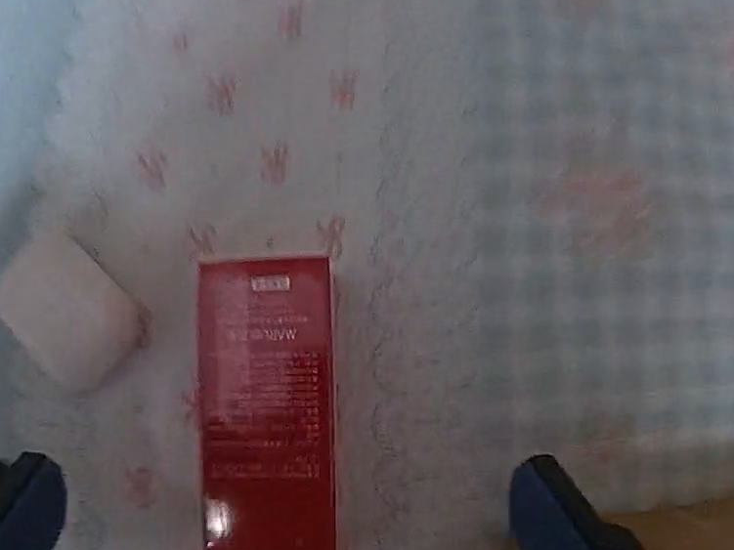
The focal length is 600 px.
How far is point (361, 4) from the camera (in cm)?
22.3
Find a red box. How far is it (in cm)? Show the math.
Position in the image: (270, 419)
Edges: (199, 424), (335, 420)
Size in pixels = sqrt((335 - 199)**2 + (424 - 420)**2) = 136 px
Real size ~ 4.1 cm
Distance from the camera = focal length * real size / size in pixels = 600 * 4.1 / 136 = 18.1 cm
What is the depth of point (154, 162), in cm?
22.4
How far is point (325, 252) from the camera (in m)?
0.212
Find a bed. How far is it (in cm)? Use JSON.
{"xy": [722, 102], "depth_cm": 19.8}
